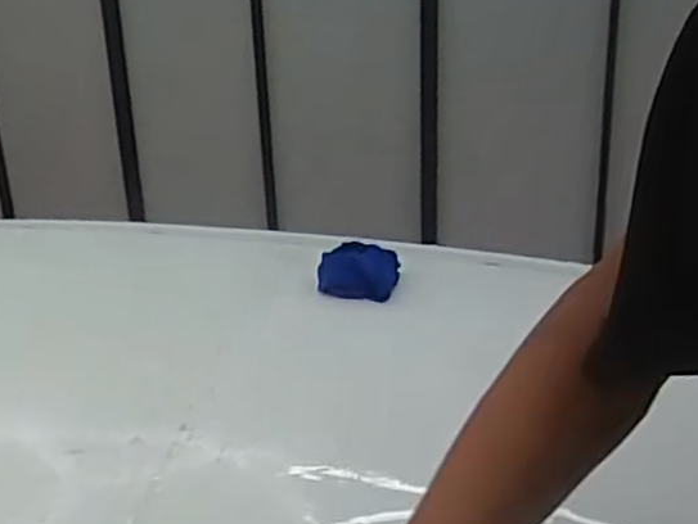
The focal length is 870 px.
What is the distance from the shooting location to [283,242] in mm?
1251

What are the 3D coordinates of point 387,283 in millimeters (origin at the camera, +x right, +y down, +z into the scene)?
(43, 24, 967)

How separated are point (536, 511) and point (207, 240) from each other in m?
0.854

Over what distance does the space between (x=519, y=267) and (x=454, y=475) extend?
26.05 inches

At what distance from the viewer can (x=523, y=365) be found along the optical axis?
492 mm

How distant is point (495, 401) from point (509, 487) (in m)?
0.050

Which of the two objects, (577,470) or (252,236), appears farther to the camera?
(252,236)

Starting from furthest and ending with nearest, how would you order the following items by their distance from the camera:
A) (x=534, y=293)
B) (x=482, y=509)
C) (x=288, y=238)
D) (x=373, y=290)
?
(x=288, y=238)
(x=534, y=293)
(x=373, y=290)
(x=482, y=509)

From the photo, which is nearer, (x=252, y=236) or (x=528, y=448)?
(x=528, y=448)

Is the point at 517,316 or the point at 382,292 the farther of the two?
the point at 517,316

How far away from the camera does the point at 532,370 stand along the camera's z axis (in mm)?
482

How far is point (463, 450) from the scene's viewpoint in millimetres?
481

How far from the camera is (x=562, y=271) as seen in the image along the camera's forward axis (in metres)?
1.106

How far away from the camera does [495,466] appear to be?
0.466 meters

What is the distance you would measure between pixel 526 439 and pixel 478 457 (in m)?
0.028

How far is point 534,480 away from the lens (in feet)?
1.547

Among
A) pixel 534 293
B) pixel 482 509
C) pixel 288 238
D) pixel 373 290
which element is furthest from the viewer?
pixel 288 238

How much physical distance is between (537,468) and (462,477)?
41 millimetres

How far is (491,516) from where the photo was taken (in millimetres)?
465

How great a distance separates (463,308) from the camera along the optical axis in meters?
1.125

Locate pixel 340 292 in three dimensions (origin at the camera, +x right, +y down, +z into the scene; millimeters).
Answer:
(-10, 34, 985)

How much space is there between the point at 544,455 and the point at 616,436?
5.8 centimetres

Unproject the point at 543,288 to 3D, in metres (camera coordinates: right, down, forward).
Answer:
(0.243, 0.033, 1.089)
